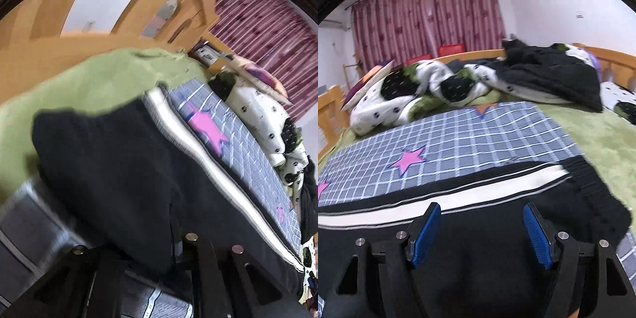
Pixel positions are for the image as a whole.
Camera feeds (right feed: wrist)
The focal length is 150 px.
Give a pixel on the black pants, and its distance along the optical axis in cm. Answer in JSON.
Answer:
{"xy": [479, 200], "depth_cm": 21.1}

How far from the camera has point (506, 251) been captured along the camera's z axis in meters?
0.157

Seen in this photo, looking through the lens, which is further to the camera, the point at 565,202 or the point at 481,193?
the point at 481,193

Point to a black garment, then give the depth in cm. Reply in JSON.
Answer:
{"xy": [553, 73], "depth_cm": 49.3}

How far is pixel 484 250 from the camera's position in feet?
0.533

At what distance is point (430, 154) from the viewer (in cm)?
36.9

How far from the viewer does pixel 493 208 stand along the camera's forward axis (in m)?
0.200

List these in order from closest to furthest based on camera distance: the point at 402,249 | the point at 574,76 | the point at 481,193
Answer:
the point at 402,249
the point at 481,193
the point at 574,76

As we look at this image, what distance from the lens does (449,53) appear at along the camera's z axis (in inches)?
66.43

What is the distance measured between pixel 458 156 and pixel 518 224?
0.214m

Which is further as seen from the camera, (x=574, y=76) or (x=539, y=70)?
(x=539, y=70)

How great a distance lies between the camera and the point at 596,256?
4.7cm

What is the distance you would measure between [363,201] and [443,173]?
0.191 metres

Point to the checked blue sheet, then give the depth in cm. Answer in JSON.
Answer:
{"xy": [479, 136], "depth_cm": 40.2}

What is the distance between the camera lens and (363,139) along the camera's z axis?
554 millimetres

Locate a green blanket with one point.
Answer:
(626, 159)

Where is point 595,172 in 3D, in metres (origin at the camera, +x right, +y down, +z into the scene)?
(0.177, 0.017, 0.173)

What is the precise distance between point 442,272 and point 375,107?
625 mm

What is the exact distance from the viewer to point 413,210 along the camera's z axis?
0.216 m

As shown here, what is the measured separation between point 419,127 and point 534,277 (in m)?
0.527

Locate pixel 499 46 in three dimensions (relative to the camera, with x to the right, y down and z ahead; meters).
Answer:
(0.337, -1.789, 1.891)
